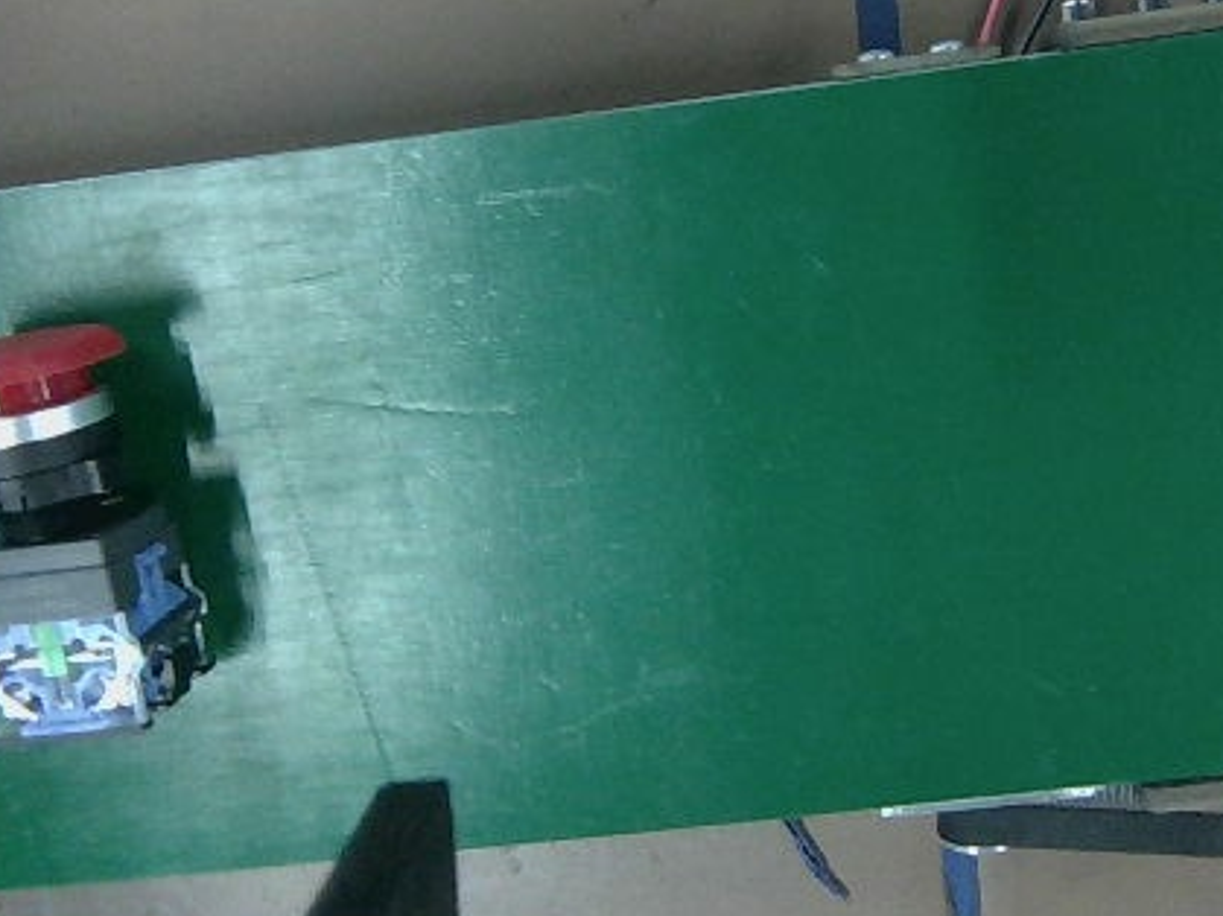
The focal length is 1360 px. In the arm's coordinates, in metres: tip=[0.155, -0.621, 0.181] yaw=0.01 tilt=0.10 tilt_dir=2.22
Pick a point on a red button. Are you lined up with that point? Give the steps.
Red button: pixel (36, 369)
Going straight down, the gripper lands at: (853, 576)
Gap right in the image ≈ -0.160 m
Gap up in the image ≈ 0.048 m
Image right, in the arm's axes = (cos(yaw), sin(yaw)) = (cos(0.01), sin(0.01)) = (1.000, 0.010)
Image up, in the arm's axes = (-sin(yaw), cos(yaw)) = (-0.010, 1.000)
Move = gap right * image right + gap up * image up = -0.160 * (1.000, 0.010) + 0.048 * (-0.010, 1.000) = (-0.160, 0.046) m
Goal = tip + move = (0.155, -0.621) + (-0.160, 0.046) = (-0.005, -0.575) m
Distance to move = sqrt((-0.160)^2 + 0.046^2) = 0.166 m
Lined up (within 0.02 m)? 0.166 >= 0.02, so no
